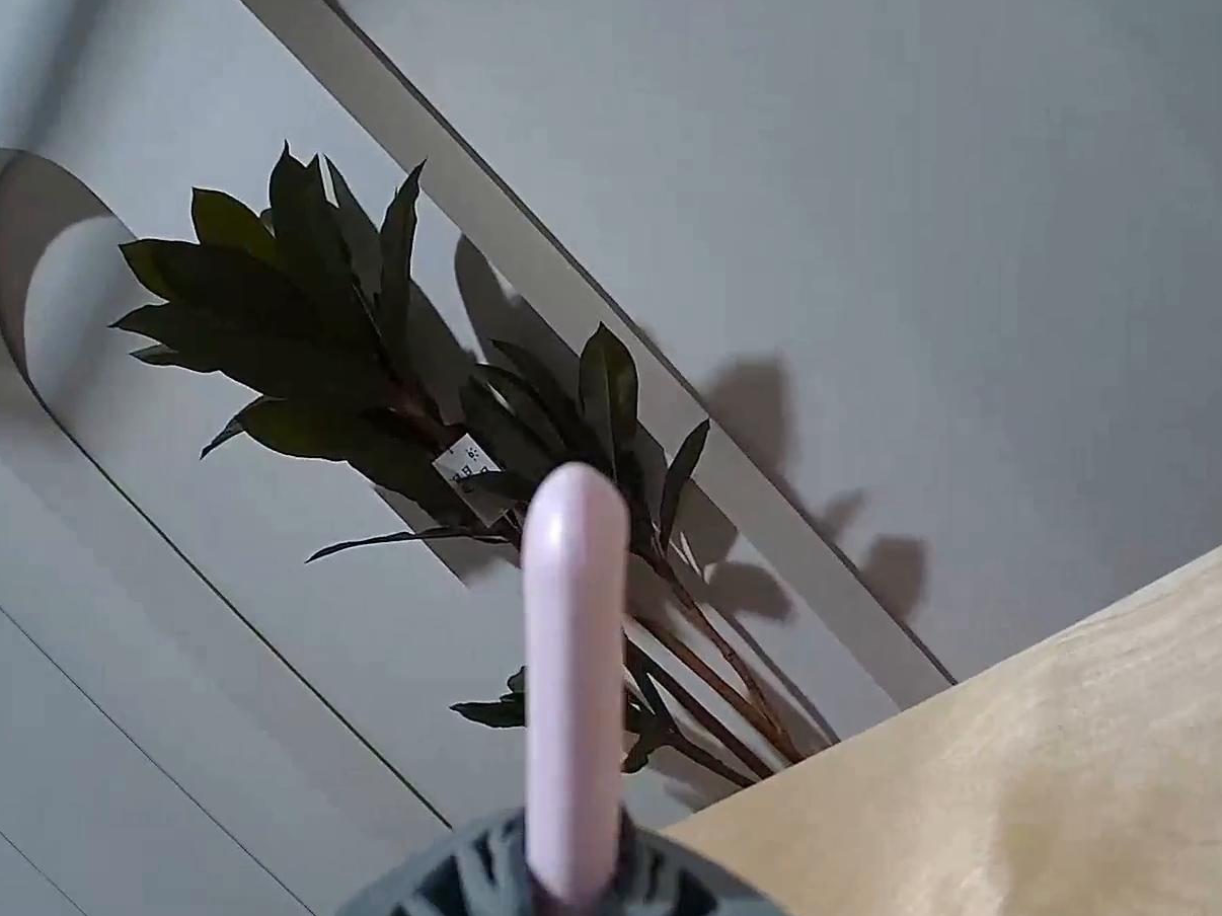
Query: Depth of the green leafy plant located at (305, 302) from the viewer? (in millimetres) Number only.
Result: 1329
